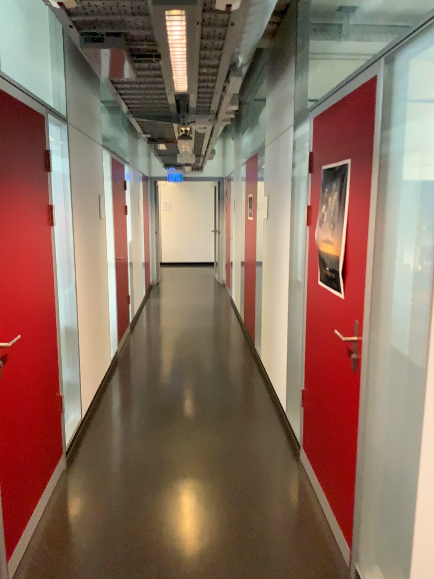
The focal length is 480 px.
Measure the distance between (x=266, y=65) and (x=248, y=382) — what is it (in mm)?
2883

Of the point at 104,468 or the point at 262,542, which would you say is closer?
the point at 262,542

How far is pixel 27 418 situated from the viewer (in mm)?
2293

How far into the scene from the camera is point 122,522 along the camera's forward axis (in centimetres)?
244

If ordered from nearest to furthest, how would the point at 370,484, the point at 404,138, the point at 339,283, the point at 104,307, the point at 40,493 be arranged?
the point at 404,138 < the point at 370,484 < the point at 339,283 < the point at 40,493 < the point at 104,307

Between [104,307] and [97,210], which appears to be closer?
[97,210]

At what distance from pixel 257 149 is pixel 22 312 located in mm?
3290

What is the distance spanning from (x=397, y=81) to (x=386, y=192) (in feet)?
1.31

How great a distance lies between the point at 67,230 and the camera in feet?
9.84

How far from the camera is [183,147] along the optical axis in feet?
16.2

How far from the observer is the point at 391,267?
1.85 meters

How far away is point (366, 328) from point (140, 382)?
9.36 feet

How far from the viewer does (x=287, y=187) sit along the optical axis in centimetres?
341

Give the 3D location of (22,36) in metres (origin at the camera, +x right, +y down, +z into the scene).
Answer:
(-1.08, -1.37, 2.65)

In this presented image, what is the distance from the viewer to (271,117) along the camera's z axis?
391 cm

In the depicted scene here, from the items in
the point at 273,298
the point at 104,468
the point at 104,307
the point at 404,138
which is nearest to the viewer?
the point at 404,138

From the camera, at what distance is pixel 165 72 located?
8.00ft

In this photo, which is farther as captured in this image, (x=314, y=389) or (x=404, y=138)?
(x=314, y=389)

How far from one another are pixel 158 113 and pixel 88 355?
1941mm

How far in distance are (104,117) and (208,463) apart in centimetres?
301

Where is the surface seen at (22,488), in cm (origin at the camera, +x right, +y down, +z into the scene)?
(-91, 96, 223)

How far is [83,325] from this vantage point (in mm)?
3502

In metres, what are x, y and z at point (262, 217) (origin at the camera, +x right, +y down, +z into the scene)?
(0.44, -0.63, 4.53)
